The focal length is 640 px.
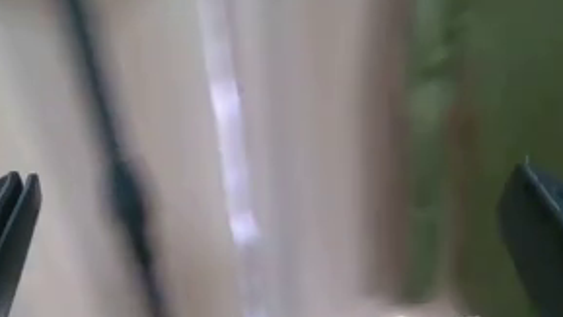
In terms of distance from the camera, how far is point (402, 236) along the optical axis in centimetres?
102.6

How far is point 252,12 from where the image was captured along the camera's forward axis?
0.663 metres

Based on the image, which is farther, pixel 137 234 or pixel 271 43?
pixel 271 43

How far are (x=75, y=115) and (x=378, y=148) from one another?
0.404 metres

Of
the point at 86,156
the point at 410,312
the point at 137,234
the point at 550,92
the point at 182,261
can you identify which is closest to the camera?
the point at 137,234

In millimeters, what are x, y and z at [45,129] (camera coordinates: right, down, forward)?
(-251, -32, 660)

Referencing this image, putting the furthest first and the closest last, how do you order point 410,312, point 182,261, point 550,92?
point 410,312 > point 182,261 > point 550,92

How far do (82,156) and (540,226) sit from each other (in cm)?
62.8

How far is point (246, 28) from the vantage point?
668 millimetres

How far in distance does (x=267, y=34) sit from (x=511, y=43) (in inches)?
9.55

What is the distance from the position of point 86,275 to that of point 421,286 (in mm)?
435

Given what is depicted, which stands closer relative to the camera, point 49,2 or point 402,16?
point 49,2

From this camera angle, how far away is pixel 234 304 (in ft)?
3.129

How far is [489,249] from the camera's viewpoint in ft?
2.363

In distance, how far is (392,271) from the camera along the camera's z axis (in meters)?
1.082

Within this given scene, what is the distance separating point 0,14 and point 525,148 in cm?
50.0

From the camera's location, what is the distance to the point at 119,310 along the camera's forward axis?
88.1 centimetres

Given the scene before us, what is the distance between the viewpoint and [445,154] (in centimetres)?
68.7

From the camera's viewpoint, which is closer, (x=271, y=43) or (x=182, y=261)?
(x=271, y=43)

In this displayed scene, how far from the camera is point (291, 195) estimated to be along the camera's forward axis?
85.4cm

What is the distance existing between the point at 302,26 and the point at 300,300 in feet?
1.574

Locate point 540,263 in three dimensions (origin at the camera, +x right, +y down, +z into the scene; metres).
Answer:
(0.059, 0.024, 0.149)

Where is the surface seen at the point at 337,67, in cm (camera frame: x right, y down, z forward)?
(6.3, -10.6, 76.9)
